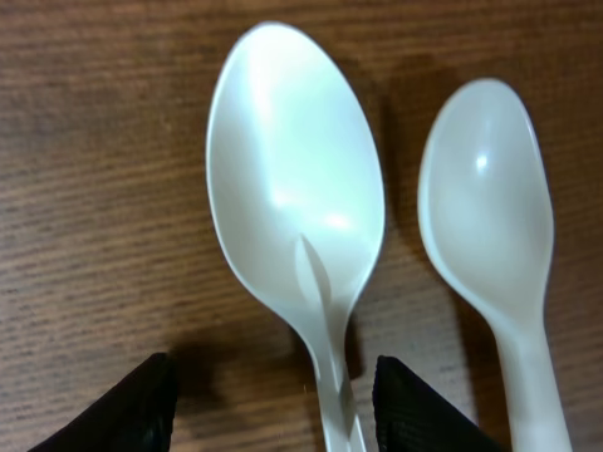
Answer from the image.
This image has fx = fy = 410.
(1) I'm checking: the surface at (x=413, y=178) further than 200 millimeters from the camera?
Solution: No
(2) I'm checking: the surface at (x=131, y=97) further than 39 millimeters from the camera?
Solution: Yes
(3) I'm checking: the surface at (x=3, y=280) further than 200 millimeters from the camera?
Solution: No
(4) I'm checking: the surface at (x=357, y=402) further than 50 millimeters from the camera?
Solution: Yes
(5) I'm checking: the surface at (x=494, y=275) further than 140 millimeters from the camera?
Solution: No
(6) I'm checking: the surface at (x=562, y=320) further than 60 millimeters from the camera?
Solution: Yes
